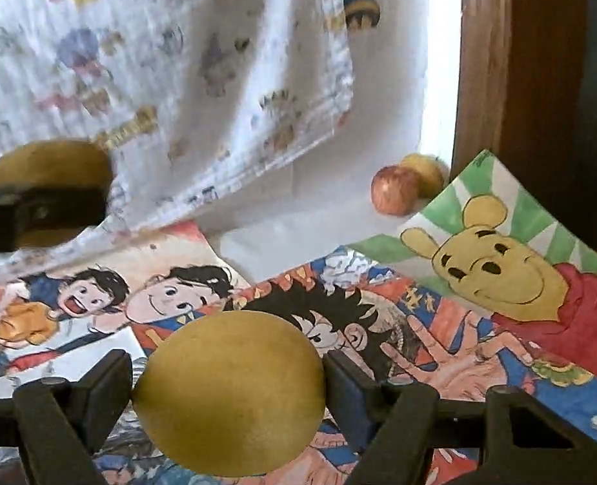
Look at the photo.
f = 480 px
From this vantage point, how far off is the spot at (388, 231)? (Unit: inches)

23.9

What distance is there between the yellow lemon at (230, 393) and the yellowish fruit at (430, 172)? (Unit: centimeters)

58.9

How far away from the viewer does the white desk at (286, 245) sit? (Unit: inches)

22.8

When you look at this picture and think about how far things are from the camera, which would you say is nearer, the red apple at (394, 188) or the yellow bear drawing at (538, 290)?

yellow bear drawing

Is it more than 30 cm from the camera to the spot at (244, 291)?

yes

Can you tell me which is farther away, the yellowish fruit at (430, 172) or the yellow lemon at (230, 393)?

yellowish fruit

